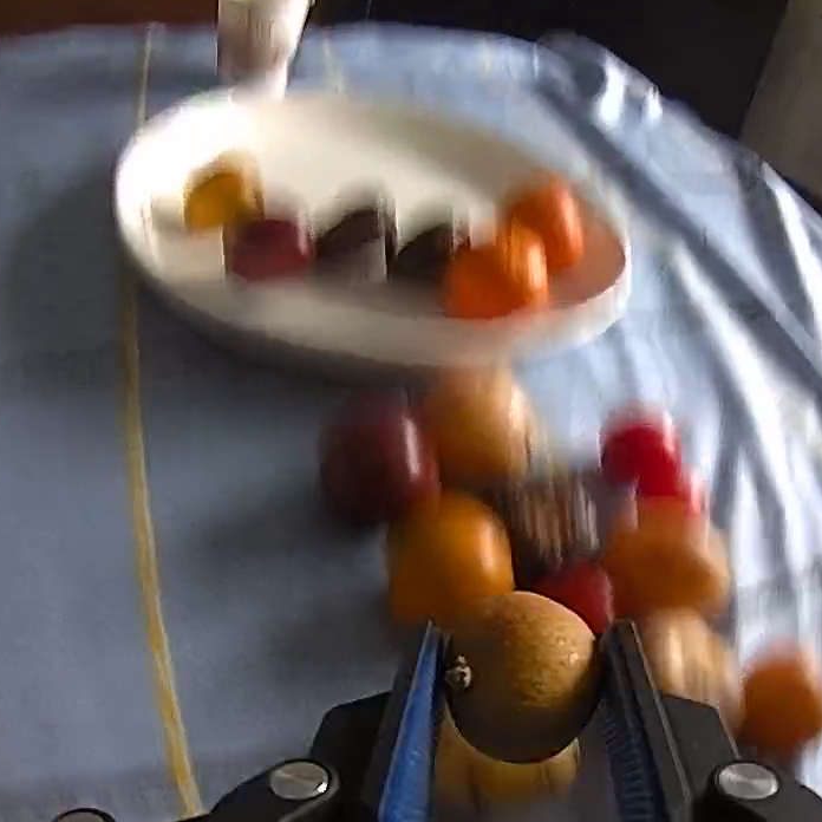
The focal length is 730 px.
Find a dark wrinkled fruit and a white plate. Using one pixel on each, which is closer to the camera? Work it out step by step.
Dark wrinkled fruit: at (376, 452), depth ~ 21.6 cm
White plate: at (317, 149), depth ~ 38.7 cm
Depths: 21.6 < 38.7
Closer to the camera: dark wrinkled fruit
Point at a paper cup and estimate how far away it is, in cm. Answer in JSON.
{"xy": [265, 5], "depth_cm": 40.4}
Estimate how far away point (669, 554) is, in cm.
21.9
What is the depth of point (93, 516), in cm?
20.6
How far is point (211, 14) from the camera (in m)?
1.013
